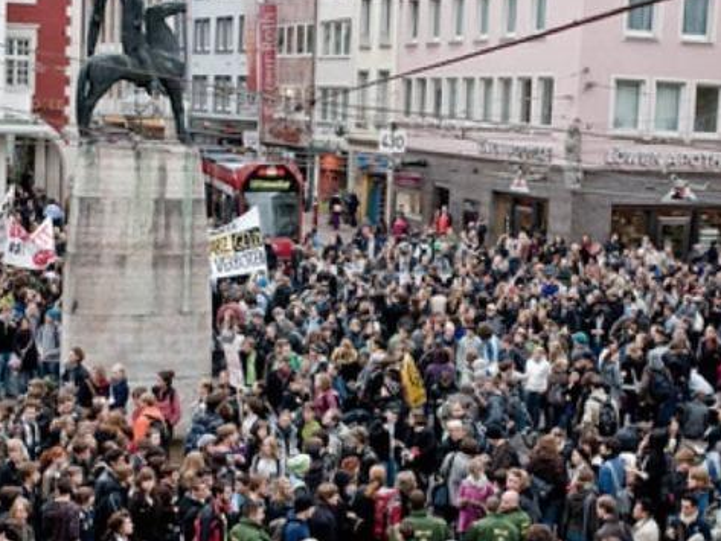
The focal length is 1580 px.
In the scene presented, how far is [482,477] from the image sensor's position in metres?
14.7

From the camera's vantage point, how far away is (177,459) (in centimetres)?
2053

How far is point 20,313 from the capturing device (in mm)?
24658

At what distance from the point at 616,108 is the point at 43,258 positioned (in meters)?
24.8

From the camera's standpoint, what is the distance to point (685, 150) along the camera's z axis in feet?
155

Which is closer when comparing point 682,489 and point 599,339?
point 682,489

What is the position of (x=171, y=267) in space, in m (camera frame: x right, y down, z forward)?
(-2.71, -0.04, 22.67)

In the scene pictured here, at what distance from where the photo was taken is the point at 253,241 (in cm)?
2420

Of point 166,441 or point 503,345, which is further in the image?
point 503,345

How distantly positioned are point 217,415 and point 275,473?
8.03 feet

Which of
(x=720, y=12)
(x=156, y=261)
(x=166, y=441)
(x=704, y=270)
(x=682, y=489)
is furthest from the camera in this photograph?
(x=720, y=12)

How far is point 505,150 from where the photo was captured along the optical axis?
50.4 m

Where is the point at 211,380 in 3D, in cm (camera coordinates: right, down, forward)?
(-186, 137, 1973)

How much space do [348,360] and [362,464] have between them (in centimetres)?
600

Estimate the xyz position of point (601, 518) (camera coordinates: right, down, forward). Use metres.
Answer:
(2.08, 2.15, 13.70)

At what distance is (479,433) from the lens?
679 inches

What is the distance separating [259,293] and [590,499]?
13.7m

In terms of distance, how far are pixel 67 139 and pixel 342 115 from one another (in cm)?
2637

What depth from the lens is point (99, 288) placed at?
22.2 metres

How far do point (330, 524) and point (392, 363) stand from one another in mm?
7172

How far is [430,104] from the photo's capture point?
2234 inches

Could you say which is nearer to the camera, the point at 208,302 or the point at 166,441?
the point at 166,441

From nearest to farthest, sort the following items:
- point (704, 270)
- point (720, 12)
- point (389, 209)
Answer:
point (704, 270) → point (720, 12) → point (389, 209)
